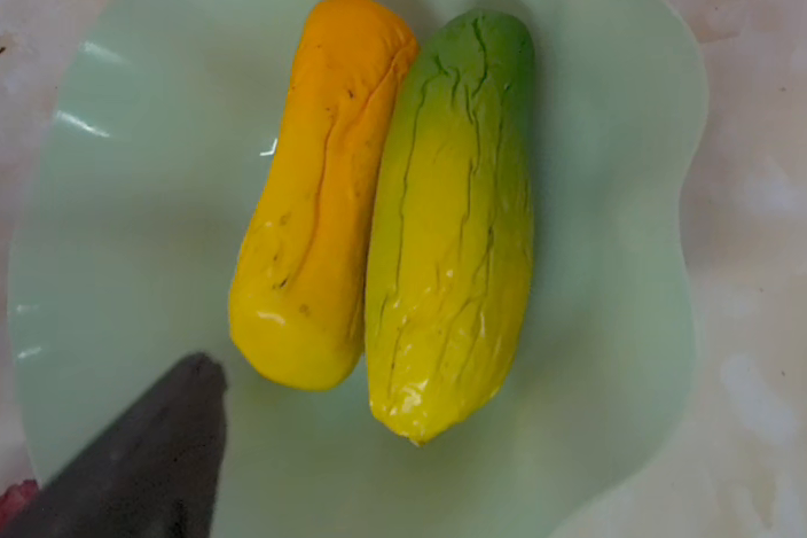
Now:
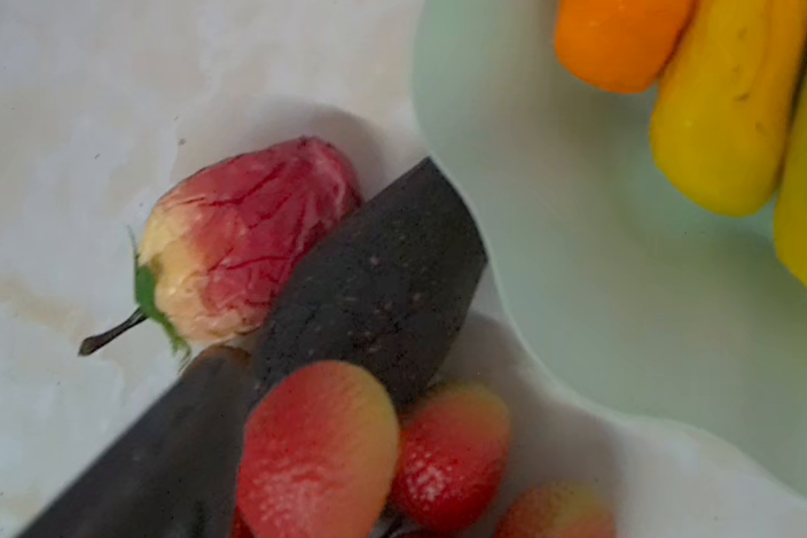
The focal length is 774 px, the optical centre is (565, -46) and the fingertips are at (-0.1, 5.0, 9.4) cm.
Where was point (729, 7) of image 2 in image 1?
[271, 199]
